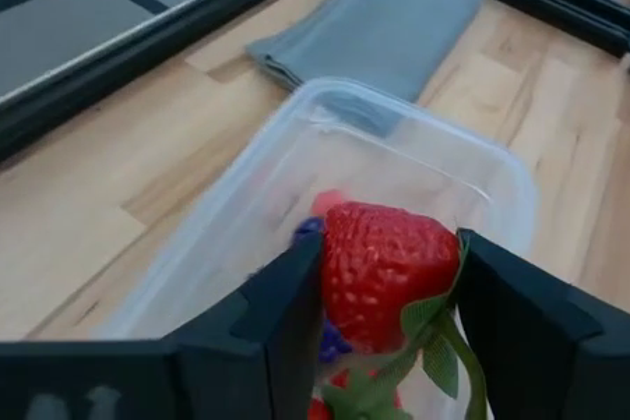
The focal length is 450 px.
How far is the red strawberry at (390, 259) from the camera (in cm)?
9.0
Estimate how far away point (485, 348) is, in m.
0.09
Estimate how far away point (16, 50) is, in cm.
150.1
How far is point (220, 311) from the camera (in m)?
0.07
